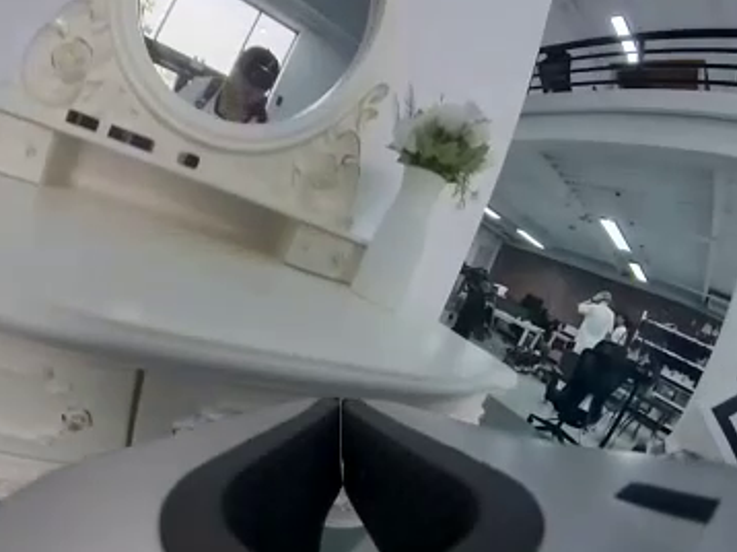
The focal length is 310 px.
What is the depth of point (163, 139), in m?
0.476
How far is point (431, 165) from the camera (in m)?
0.491
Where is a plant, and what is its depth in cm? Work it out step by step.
Position in the image: (445, 136)
Edges: (422, 168), (468, 104)
Apparent size = √((468 − 422)² + (168 − 104)²) = 79 px
Real size ≈ 12.2 cm
Depth = focal length × real size ÷ apparent size = 310 × 12.2 ÷ 79 = 47.9 cm
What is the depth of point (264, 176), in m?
0.578
